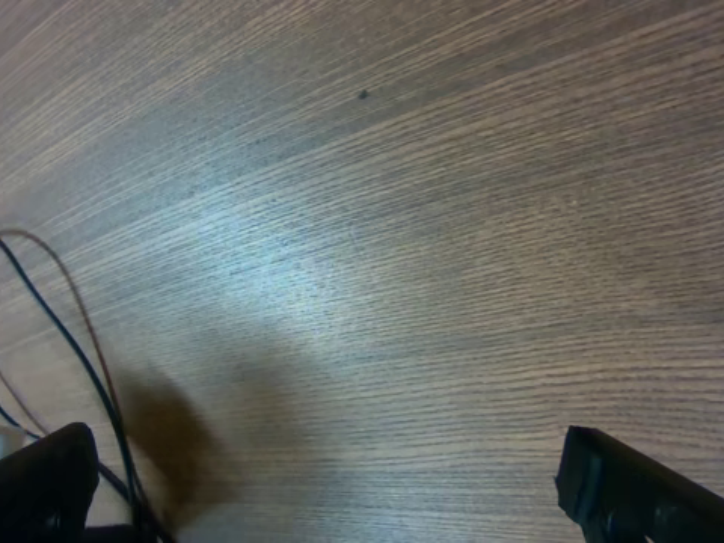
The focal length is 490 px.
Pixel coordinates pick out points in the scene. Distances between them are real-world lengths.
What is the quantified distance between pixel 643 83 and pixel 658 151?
23 millimetres

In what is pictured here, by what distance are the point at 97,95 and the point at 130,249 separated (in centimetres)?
9.1

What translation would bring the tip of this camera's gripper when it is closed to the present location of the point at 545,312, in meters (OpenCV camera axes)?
(0.075, -0.019, 0.096)

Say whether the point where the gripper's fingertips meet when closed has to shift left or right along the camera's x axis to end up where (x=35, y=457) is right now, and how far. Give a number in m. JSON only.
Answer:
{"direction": "left", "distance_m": 0.046}

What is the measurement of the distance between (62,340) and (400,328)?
0.241m

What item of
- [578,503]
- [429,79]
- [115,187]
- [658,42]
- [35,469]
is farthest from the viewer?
[115,187]

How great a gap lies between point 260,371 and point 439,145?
5.61 inches

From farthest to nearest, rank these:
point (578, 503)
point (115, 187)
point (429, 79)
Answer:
1. point (115, 187)
2. point (429, 79)
3. point (578, 503)

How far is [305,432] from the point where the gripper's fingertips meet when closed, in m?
0.158

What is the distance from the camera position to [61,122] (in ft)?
0.949

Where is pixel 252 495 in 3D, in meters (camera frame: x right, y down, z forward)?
(-0.060, 0.123, 0.264)

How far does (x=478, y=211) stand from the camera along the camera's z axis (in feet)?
0.641

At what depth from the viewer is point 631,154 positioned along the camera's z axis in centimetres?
17.2

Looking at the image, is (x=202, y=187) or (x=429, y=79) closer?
(x=429, y=79)

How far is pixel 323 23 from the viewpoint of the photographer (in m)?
0.211

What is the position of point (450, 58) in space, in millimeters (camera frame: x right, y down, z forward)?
(34, -83, 192)

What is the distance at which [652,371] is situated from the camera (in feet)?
0.584

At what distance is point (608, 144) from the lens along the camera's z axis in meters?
0.174

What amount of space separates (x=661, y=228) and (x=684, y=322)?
0.033 metres

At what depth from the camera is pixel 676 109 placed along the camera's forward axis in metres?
0.165

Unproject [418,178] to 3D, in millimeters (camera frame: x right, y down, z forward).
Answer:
(23, -38, 203)

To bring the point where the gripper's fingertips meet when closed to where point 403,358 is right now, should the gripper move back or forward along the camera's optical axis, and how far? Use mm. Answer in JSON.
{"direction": "forward", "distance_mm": 122}

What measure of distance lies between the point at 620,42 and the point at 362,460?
19.9 cm

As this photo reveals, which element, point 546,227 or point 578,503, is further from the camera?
point 546,227

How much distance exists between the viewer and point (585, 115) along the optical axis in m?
0.176

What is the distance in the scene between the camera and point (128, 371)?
0.960 feet

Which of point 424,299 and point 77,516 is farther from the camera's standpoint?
point 424,299
